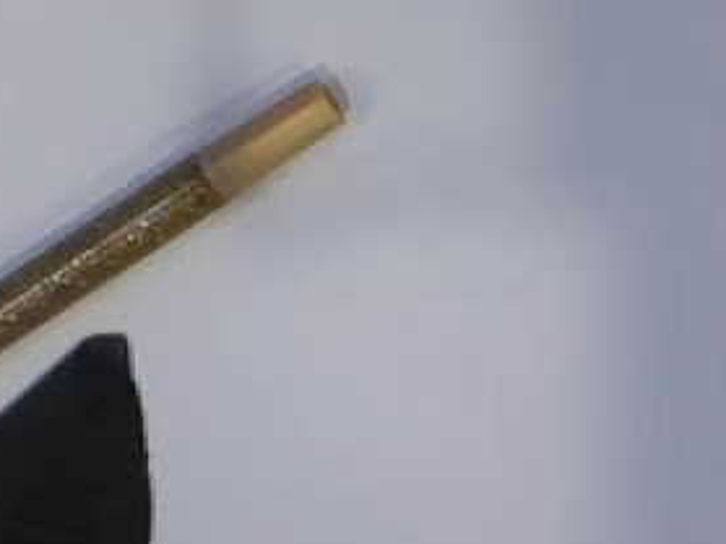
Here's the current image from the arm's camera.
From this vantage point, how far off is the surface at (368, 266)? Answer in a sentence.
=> The camera sees the surface at (368, 266) at a depth of 303 mm.
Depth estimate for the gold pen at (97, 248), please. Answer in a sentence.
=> In camera coordinates, the gold pen at (97, 248) has a depth of 297 mm.
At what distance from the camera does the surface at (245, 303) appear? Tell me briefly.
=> The surface at (245, 303) is at a depth of 308 mm.
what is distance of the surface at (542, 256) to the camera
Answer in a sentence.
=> By my estimate, the surface at (542, 256) is 299 mm from the camera.
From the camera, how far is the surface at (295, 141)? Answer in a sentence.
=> The distance from the camera to the surface at (295, 141) comes out to 288 mm.
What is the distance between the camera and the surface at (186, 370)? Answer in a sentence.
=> In this image, the depth of the surface at (186, 370) is roughly 314 mm.
